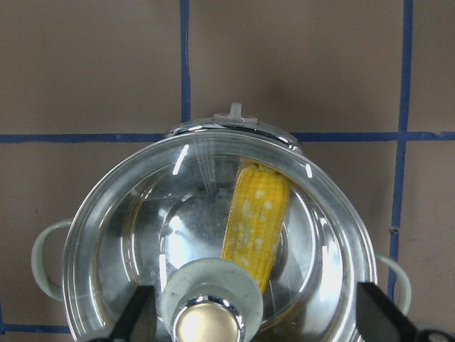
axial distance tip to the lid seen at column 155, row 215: 18.8 cm
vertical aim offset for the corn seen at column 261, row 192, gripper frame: Up: 2.9 cm
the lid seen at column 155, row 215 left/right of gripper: Left
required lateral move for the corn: Right
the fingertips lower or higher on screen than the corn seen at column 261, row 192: Lower
